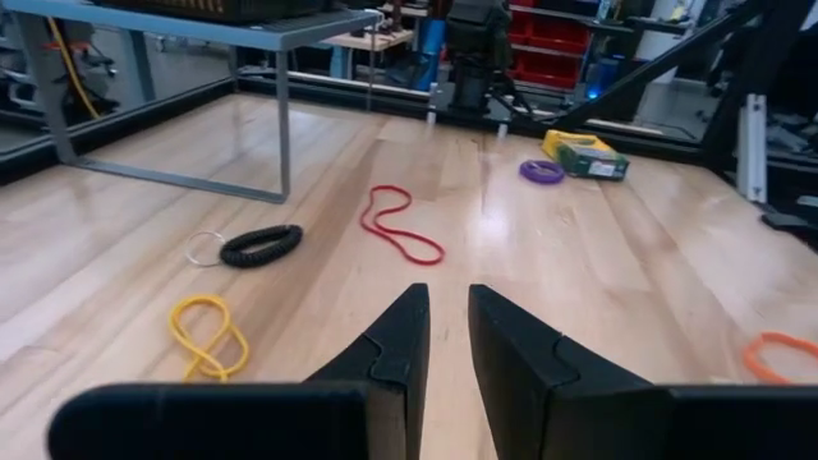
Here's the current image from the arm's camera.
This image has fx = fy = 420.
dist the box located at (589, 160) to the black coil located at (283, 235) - 0.37 meters
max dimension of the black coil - 0.06 meters
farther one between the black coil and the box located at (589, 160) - the box
